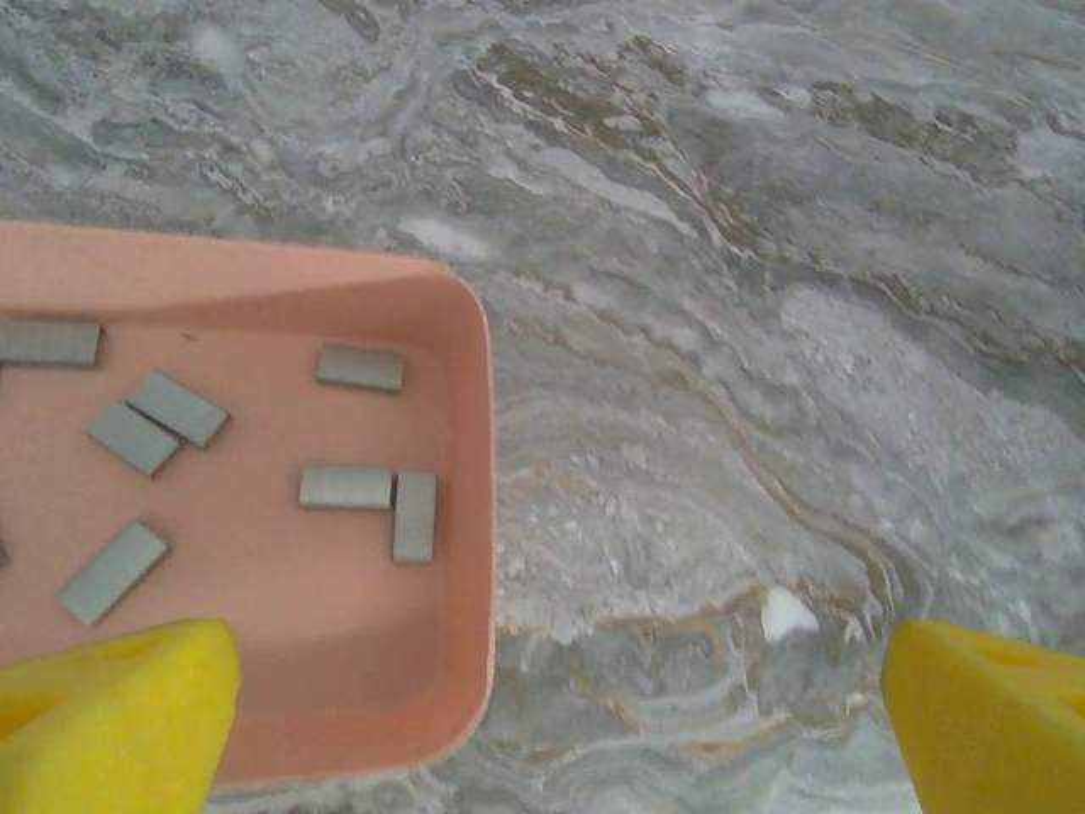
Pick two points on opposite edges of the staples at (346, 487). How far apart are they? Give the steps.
Actual span ≈ 2.7 cm
Endpoints: (301, 485), (390, 489)
Span in pixels = √((390 - 301)² + (489 - 485)²) = 89 px
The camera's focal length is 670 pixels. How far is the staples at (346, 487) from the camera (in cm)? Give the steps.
Depth = focal length · actual span / span in pixels = 670 · 2.7 / 89 = 20.3 cm
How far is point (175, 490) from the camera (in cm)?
19.4
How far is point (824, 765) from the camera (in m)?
0.218
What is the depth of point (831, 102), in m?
0.314
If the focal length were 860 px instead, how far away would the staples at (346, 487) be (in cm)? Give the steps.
Depth = focal length · actual span / span in pixels = 860 · 2.7 / 89 = 26.1 cm
